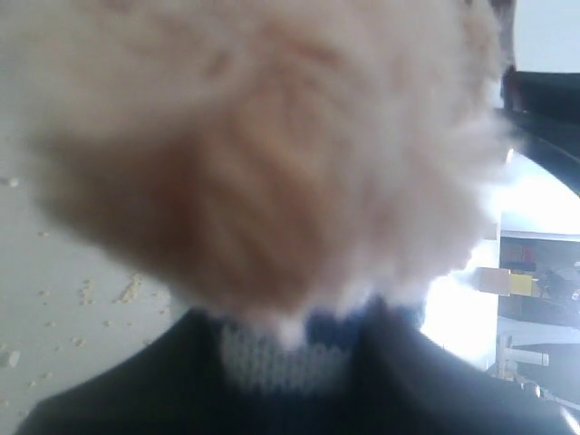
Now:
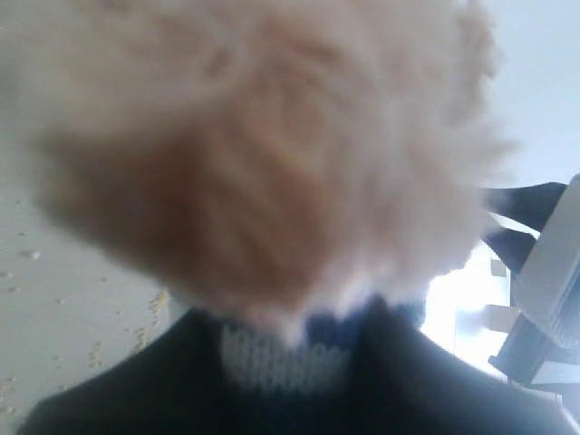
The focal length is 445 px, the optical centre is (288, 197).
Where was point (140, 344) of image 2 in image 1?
[132, 285]
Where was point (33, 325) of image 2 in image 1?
[14, 258]
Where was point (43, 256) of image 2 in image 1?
[21, 186]
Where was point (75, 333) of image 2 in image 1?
[61, 269]
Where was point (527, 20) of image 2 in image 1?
out of view
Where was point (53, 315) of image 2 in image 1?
[36, 249]
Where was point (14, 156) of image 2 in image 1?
out of view
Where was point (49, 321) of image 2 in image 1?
[32, 254]
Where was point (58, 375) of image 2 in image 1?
[45, 312]
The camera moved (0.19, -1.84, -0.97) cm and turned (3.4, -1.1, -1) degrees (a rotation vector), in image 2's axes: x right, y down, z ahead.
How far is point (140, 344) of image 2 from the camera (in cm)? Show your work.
Same point in image 1: (132, 285)
Lens distortion: small
Corrected for the turn = (132, 285) rotated by (-3.4, 1.1, 1) degrees = (138, 309)
Disparity in y = 309 - 344 = -35 px
Pixels from centre = 309 - 197 = 112 px
Depth = (focal length * move down - pixels from centre * move ahead) / disparity = (445 * (-1.84) - 112 * (-0.97)) / (-35) = (-818.8 - (-108.64)) / (-35) = -710.16 / (-35) = 20.3 cm
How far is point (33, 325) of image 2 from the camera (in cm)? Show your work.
Same point in image 1: (14, 258)
Lens distortion: small
Corrected for the turn = (14, 258) rotated by (-3.4, 1.1, 1) degrees = (22, 280)
Disparity in y = 280 - 325 = -45 px
Pixels from centre = 280 - 197 = 83 px
Depth = (focal length * move down - pixels from centre * move ahead) / disparity = (445 * (-1.84) - 83 * (-0.97)) / (-45) = (-818.8 - (-80.51)) / (-45) = -738.29 / (-45) = 16.4 cm
